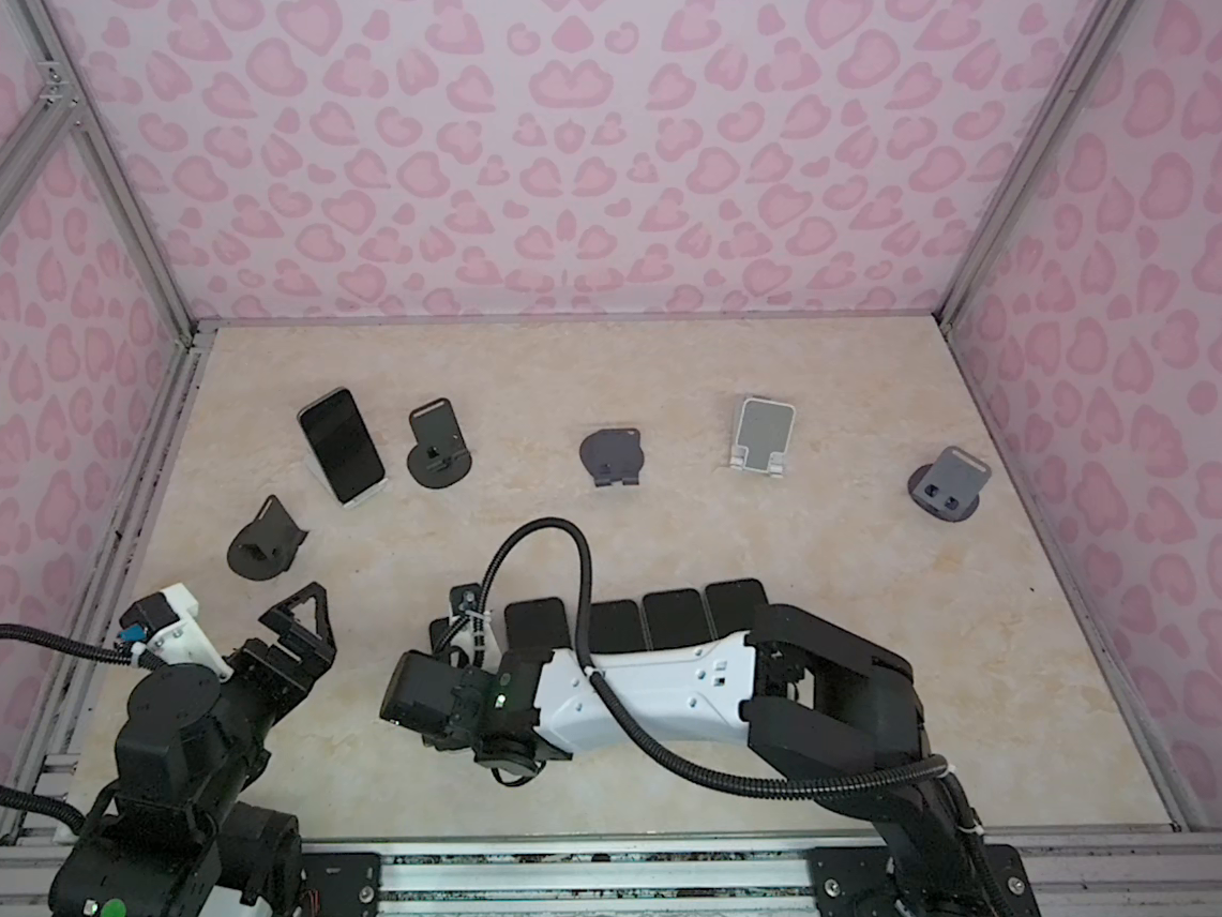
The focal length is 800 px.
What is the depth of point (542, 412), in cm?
112.3
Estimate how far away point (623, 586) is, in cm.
95.4
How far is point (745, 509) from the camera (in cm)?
102.2
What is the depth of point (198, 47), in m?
0.931
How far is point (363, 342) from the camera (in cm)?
121.0
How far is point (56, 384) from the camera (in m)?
0.955
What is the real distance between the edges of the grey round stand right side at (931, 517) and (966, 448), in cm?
9.4
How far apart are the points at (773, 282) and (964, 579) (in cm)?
49.4
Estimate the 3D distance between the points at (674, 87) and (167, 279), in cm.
76.3
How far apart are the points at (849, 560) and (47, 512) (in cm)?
96.1
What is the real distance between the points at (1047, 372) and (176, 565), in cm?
114.4
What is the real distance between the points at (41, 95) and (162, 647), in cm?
66.3
